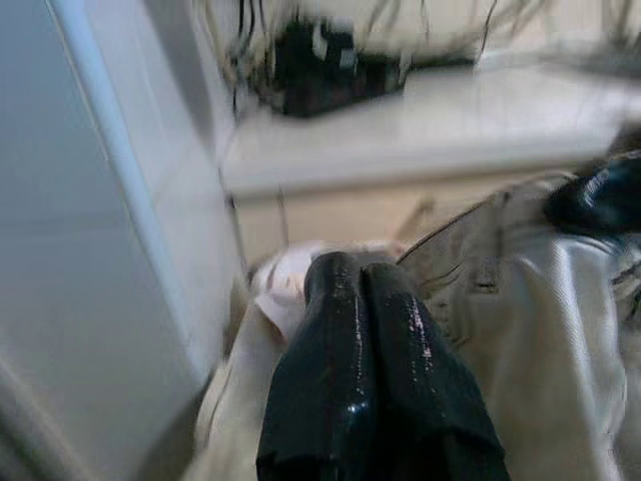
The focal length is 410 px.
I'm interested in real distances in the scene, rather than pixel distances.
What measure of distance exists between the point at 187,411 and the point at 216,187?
8.90 inches

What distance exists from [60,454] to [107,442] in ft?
0.120

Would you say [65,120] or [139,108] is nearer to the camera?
[65,120]

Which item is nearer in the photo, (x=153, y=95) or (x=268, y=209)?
(x=153, y=95)

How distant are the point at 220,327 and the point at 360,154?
0.805ft

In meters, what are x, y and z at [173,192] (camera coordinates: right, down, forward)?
(-0.112, -0.036, 0.303)

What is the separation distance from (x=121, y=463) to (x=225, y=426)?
13.8 cm

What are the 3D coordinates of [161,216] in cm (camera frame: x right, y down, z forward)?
(-10.9, -1.6, 27.5)

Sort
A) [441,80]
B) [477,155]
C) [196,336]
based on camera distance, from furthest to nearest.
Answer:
[441,80]
[477,155]
[196,336]

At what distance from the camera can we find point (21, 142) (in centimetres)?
20.7

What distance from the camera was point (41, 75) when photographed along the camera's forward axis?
19.3cm

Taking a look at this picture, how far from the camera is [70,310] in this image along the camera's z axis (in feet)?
0.874

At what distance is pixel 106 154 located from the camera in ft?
0.721

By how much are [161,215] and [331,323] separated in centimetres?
23.8

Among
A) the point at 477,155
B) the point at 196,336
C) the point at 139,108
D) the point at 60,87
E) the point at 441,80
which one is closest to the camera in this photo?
the point at 60,87

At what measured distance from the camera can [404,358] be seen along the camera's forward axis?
0.062 m

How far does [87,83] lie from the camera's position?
0.203 m

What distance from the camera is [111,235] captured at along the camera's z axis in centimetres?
24.2

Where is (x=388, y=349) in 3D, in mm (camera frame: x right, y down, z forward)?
(10, 17, 64)

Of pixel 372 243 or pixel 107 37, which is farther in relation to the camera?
pixel 372 243

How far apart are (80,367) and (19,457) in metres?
0.101

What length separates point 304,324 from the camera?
0.073 m

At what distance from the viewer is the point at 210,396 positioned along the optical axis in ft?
1.028
